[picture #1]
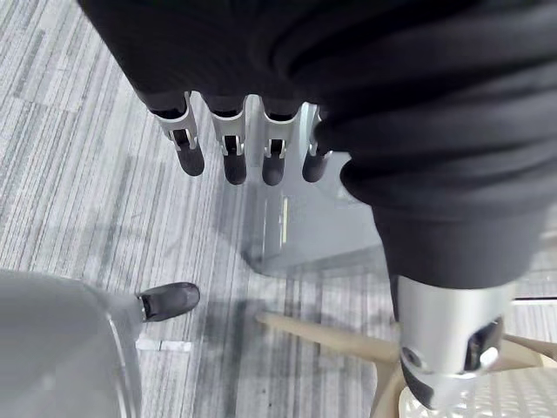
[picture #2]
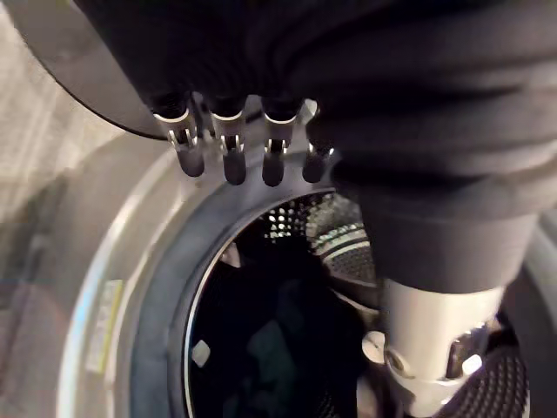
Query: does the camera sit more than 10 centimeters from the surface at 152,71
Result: no
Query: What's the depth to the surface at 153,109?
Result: approximately 10.6 centimeters
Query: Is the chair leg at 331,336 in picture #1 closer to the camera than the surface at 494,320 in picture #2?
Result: no
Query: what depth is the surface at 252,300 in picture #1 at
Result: approximately 61.1 centimeters
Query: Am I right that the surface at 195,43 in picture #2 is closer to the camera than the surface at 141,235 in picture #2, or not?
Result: yes
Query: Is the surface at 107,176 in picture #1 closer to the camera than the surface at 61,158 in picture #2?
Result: no
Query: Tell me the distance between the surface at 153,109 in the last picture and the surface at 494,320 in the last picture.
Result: approximately 24.7 centimeters
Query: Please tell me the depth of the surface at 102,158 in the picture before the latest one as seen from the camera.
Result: approximately 58.0 centimeters
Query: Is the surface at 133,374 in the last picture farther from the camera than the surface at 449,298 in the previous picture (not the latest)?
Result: yes
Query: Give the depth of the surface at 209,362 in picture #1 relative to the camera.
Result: approximately 55.6 centimeters
